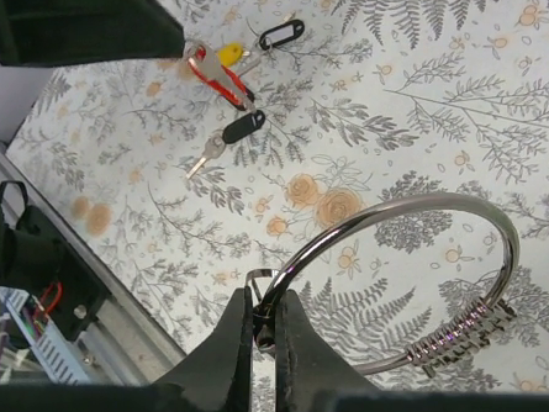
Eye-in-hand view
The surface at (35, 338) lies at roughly 0.535 meters from the camera.
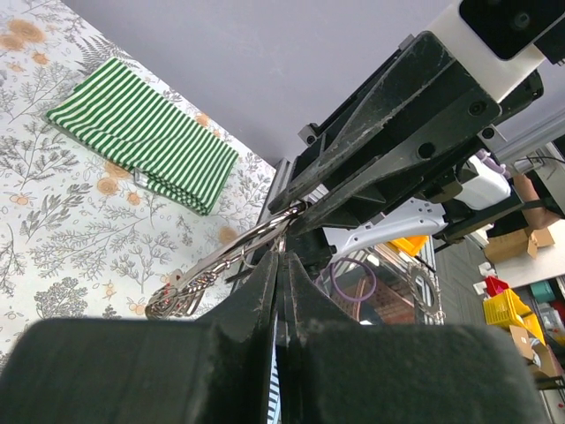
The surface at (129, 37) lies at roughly 0.672 meters from the camera.
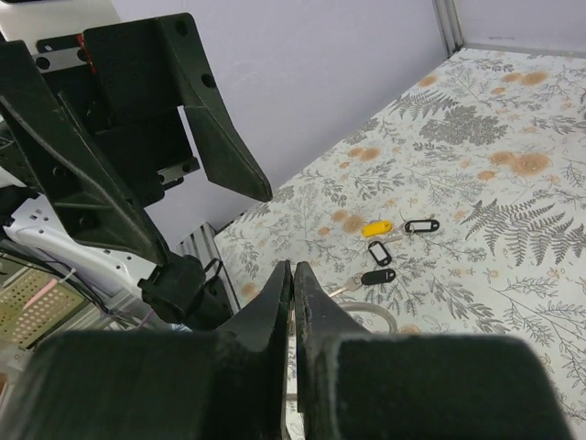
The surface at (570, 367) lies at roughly 0.321 meters from the camera.
